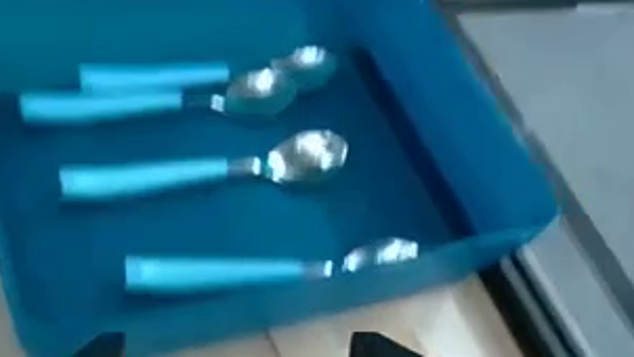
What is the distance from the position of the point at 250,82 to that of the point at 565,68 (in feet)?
5.985

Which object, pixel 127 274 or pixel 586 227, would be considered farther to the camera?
pixel 586 227

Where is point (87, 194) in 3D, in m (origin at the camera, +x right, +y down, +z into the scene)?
(-0.112, 0.007, 0.323)

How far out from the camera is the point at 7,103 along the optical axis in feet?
1.137

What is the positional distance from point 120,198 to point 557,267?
4.691 ft

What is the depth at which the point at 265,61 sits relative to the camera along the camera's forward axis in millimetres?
427

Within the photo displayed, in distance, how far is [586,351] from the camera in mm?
360

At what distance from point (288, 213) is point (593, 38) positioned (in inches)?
80.29

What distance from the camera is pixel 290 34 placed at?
16.65 inches

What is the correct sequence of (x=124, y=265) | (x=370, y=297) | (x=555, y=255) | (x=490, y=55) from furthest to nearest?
1. (x=490, y=55)
2. (x=555, y=255)
3. (x=370, y=297)
4. (x=124, y=265)

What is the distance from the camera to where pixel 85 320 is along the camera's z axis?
29.3 cm

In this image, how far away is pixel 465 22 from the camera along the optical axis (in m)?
2.044

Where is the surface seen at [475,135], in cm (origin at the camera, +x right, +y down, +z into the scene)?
(8.0, -2.1, 38.4)

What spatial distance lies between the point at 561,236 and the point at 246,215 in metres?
1.445

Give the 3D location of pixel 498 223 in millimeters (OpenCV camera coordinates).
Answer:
(91, 24, 374)

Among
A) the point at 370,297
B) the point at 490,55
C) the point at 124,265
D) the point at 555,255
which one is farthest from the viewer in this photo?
the point at 490,55

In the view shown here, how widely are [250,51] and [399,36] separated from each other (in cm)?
8.6

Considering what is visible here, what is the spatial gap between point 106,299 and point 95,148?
0.290 ft

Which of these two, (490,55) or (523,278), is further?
(490,55)

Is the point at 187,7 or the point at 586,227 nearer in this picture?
the point at 187,7

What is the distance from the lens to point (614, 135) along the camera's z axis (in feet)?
6.430

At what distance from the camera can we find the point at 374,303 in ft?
1.149

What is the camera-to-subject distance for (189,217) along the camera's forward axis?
344mm
